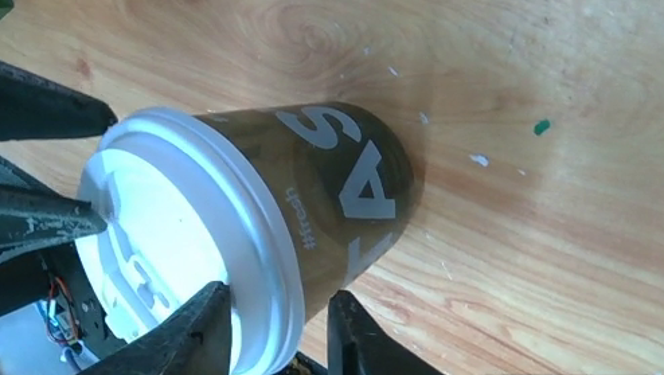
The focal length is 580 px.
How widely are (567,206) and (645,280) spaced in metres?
0.032

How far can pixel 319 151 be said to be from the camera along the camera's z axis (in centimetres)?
18.2

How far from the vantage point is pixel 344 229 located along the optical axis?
0.178 metres

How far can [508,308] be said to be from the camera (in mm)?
219

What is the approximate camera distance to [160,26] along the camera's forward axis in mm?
305

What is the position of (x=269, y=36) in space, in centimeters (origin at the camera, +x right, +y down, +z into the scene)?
(-2.8, -6.6, 25.7)

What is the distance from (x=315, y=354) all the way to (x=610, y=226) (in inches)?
6.67

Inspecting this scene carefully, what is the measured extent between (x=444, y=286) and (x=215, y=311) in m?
0.132

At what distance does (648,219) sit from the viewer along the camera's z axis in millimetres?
179

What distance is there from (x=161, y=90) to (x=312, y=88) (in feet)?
0.371

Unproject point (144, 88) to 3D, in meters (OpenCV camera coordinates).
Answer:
(-0.109, -0.057, 0.332)

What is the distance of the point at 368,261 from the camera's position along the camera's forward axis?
0.650 ft

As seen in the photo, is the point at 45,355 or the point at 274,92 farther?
the point at 45,355

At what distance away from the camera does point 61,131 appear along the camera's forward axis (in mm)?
191

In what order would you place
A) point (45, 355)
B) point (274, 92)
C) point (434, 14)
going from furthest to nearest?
1. point (45, 355)
2. point (274, 92)
3. point (434, 14)

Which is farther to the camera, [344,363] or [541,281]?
[541,281]

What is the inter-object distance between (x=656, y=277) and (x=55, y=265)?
18.05 inches

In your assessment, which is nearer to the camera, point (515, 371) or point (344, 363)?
point (344, 363)

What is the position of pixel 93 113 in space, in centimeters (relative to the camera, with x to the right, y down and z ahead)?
(-7.8, -2.4, 18.6)

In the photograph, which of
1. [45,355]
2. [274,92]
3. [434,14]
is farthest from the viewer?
[45,355]

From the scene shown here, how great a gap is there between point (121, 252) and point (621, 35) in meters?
0.160

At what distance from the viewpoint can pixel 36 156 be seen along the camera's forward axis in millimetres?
463

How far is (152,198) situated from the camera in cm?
15.7
